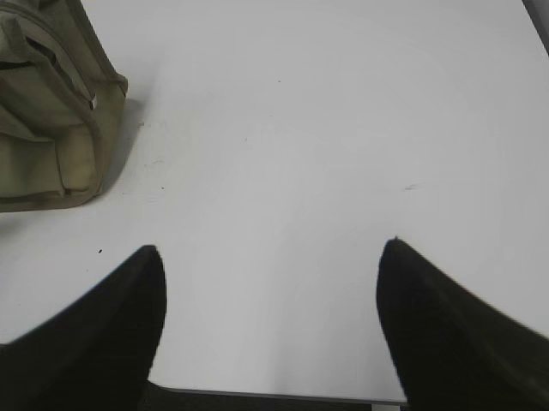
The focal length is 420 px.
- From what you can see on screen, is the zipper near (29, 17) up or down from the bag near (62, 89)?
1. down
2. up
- 2.
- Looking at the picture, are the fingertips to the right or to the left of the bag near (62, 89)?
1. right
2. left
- 1.
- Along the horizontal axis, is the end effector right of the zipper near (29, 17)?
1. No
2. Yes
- 2.
